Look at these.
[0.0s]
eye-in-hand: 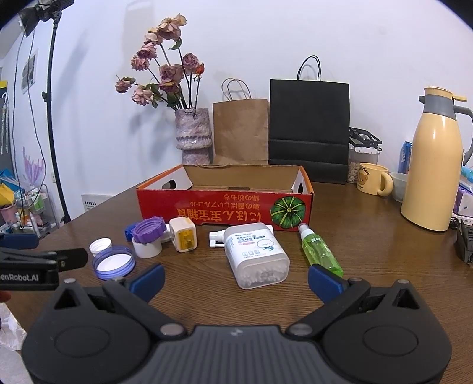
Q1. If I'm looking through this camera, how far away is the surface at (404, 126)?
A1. 24.2 inches.

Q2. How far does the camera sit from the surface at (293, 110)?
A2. 24.7 inches.

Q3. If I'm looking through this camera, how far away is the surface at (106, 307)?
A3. 2.8 inches.

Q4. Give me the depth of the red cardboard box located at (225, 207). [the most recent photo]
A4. 15.3 inches.

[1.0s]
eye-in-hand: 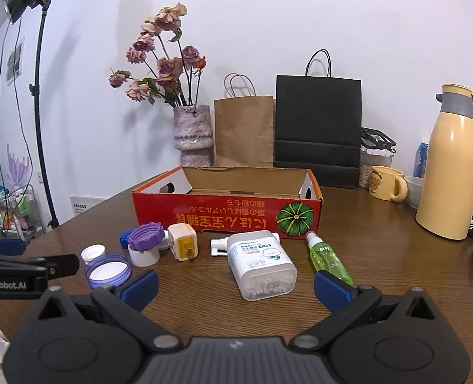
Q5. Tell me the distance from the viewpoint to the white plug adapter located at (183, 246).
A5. 12.8 inches.

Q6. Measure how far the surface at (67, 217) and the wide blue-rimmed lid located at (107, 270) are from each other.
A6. 54.9 inches.

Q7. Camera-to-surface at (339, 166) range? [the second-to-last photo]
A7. 25.4 inches.

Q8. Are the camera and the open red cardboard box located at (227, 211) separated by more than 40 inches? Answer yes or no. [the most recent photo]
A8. No.

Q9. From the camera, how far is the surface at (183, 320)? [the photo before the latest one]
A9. 8.4 inches.

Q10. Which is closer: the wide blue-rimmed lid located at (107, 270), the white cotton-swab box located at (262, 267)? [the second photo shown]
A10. The white cotton-swab box.

